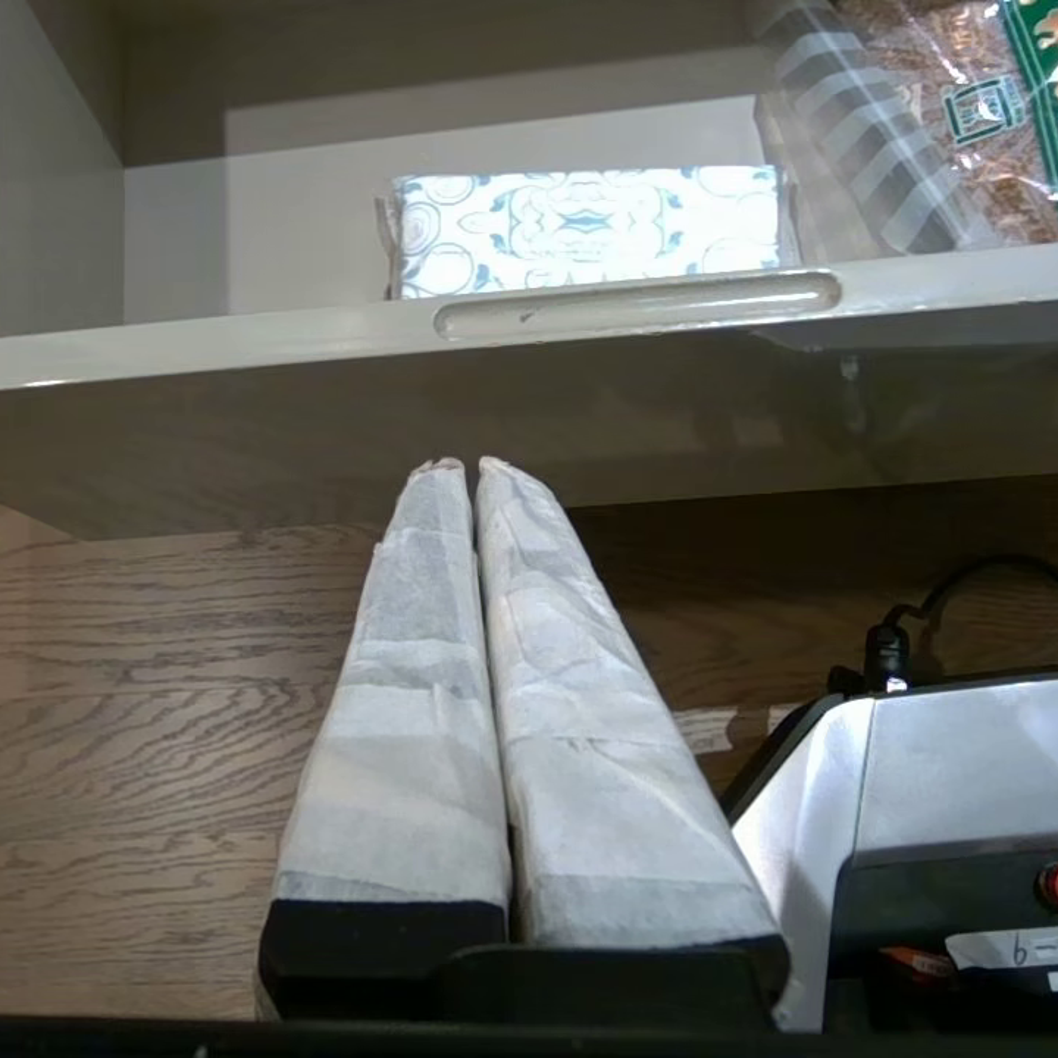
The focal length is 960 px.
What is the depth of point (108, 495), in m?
0.447
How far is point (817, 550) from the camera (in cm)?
86.1
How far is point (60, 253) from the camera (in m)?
0.459
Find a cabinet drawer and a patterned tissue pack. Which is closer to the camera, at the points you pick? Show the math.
Cabinet drawer: at (184, 384), depth ~ 31.6 cm
Patterned tissue pack: at (601, 225), depth ~ 49.0 cm
Comparison: 31.6 < 49.0
Answer: cabinet drawer
